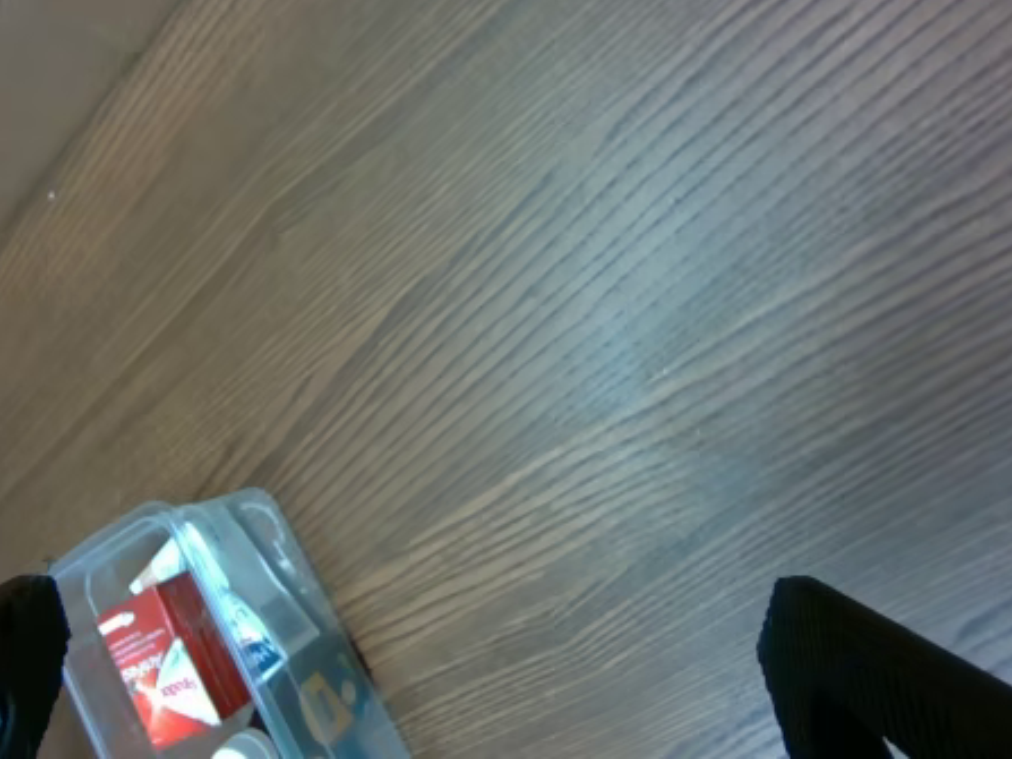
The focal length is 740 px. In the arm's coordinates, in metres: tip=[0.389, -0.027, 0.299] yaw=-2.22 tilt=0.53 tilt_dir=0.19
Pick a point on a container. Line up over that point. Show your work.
Container: pixel (220, 540)
Where the gripper would land: (648, 374)
Offset right in the picture ≈ -0.245 m
Offset up in the picture ≈ -0.113 m
Picture right, in the arm's axes = (cos(yaw), sin(yaw)) = (cos(-2.22), sin(-2.22)) = (-0.605, -0.797)
Picture up, in the arm's axes = (-sin(yaw), cos(yaw)) = (0.797, -0.605)
Move = offset right * picture right + offset up * picture up = -0.245 * (-0.605, -0.797) + (-0.113) * (0.797, -0.605) = (0.058, 0.264) m
Target = tip + move = (0.389, -0.027) + (0.058, 0.264) = (0.447, 0.237) m
Distance to move = sqrt(0.058^2 + 0.264^2) = 0.270 m
Lined up to begin with (within 0.02 m)? 0.270 >= 0.02, so no
